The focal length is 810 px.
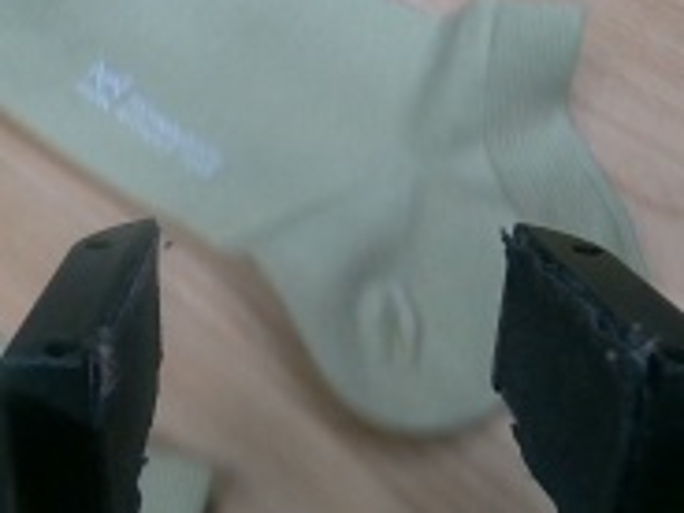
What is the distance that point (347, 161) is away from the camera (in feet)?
0.611

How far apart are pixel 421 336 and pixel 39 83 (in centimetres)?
11.1

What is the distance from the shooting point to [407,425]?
0.166 m

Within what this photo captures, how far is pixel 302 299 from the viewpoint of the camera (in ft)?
0.574

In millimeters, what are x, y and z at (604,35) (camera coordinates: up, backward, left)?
(52, -198, -61)

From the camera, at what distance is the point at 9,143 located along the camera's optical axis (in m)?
0.188

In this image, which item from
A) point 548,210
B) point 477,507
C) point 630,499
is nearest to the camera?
point 630,499

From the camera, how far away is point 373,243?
179 millimetres

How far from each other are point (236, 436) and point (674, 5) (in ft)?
0.473

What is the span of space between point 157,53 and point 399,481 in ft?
0.379

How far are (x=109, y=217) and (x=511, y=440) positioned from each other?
0.099m

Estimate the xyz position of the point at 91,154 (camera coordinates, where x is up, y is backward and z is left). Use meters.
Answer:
(0.024, -0.187, 0.060)

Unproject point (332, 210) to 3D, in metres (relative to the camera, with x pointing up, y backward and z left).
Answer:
(0.010, -0.182, 0.003)

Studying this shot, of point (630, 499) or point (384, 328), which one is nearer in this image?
point (630, 499)

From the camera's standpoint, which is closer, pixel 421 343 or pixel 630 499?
pixel 630 499

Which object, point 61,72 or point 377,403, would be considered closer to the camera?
point 377,403

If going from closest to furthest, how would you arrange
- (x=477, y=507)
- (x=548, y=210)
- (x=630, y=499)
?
(x=630, y=499) < (x=477, y=507) < (x=548, y=210)

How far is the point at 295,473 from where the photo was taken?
0.163 m

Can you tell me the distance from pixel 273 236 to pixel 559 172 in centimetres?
6.5

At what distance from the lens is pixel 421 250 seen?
17.9 centimetres

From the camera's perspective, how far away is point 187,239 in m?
0.180

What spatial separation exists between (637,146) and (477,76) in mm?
39

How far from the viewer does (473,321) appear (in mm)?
174
